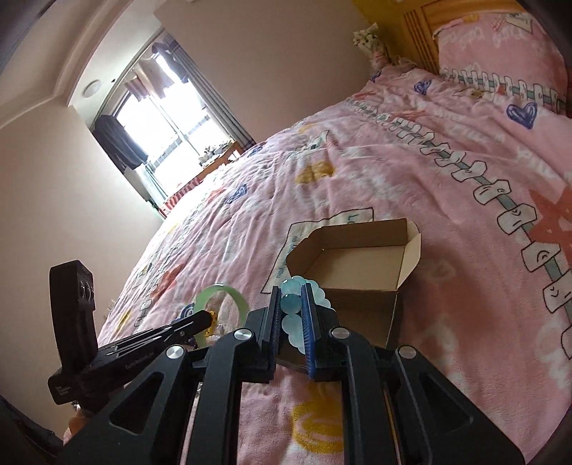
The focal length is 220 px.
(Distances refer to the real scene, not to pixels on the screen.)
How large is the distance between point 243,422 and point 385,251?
314mm

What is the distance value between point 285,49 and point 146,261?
6.121 ft

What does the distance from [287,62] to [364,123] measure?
1.324 m

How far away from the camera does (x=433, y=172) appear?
0.330 m

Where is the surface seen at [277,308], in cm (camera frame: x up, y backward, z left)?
(-3.3, -9.8, 0.5)

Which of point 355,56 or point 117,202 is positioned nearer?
point 355,56

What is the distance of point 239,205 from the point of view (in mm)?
768

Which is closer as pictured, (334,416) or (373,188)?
(334,416)

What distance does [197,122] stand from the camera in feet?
7.948

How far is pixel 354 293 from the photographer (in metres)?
0.244

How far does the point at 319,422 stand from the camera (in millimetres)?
172

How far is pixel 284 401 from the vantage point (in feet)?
0.713

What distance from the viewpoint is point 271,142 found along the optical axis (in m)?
1.238

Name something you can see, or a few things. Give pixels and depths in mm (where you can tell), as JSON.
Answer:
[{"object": "light-blue bead bracelet", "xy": [287, 302]}, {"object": "box", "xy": [357, 258], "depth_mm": 310}, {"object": "bangle", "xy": [233, 292]}]

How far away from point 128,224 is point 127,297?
1406 millimetres

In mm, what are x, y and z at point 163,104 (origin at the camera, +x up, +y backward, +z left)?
(1759, -2208, 1673)

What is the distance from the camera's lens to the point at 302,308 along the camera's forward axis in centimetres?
10.6

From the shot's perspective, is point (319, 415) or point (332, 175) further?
point (332, 175)
